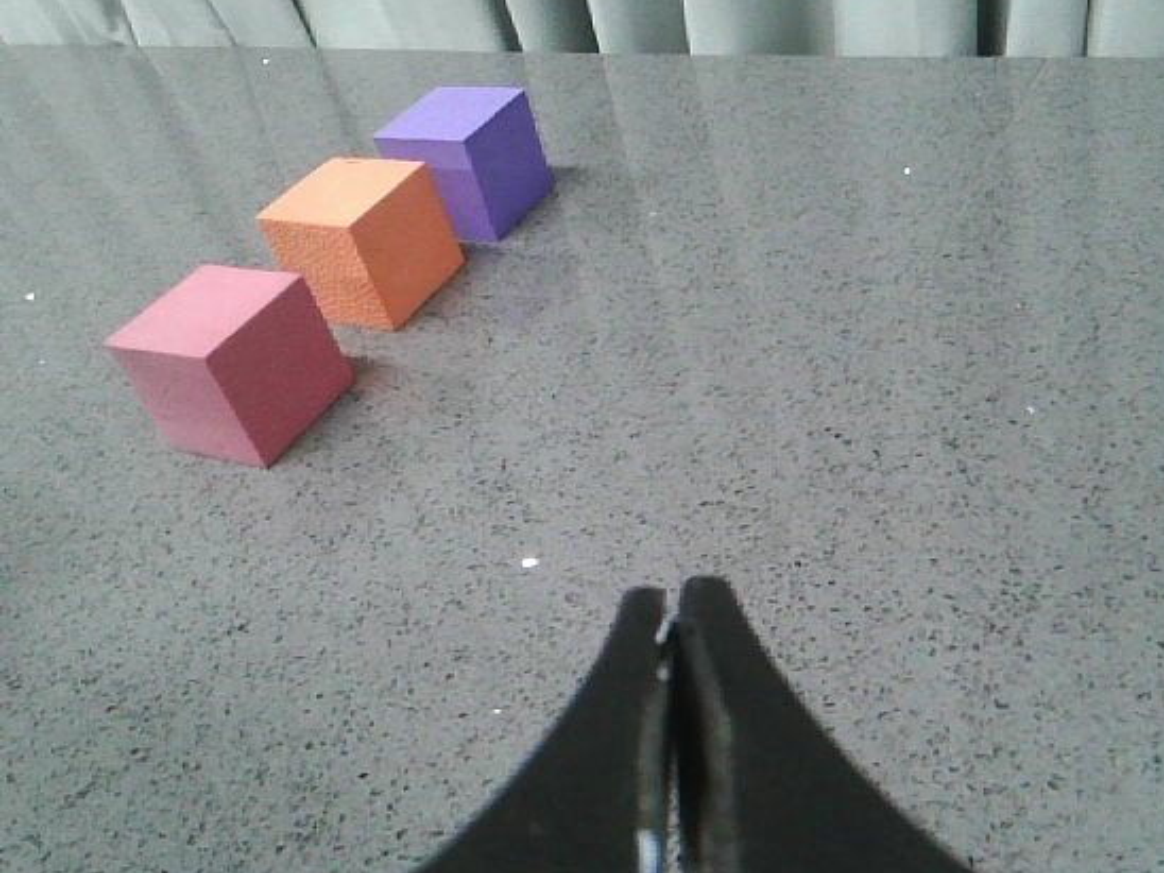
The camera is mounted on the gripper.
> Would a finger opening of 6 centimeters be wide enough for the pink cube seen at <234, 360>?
no
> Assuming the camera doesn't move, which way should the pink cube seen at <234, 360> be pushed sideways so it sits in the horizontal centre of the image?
right
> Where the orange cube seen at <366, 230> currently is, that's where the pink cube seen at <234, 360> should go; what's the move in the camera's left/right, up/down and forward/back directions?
3.4 centimeters right, 6.0 centimeters up, 6.2 centimeters forward
